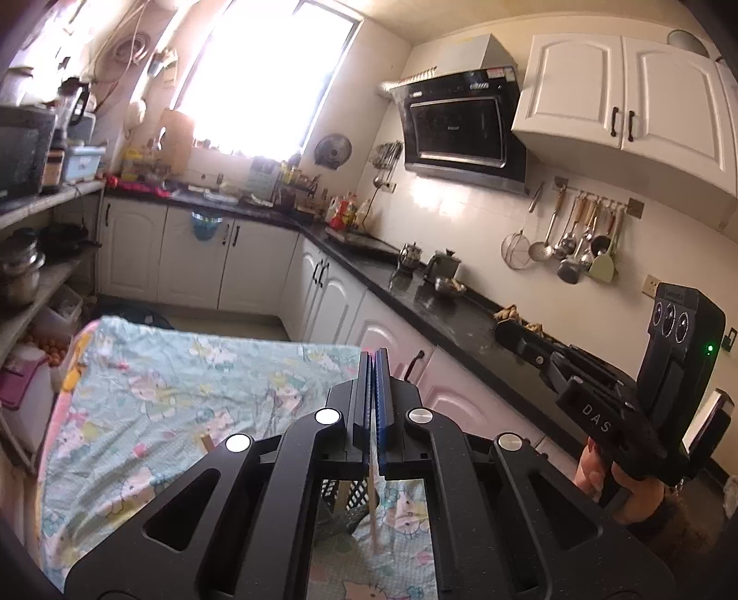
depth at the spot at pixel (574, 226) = 89.6 centimetres
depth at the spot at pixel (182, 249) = 132.8 centimetres
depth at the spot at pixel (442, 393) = 71.5 centimetres
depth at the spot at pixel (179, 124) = 135.5 centimetres
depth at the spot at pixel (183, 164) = 150.5 centimetres
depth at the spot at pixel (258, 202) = 176.8 centimetres
